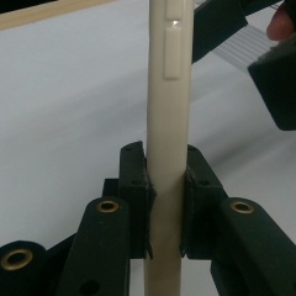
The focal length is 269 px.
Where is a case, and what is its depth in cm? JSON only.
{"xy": [169, 111], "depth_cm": 7.8}
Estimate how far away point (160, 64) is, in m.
0.07
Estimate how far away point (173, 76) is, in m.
0.07
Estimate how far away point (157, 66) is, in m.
0.08
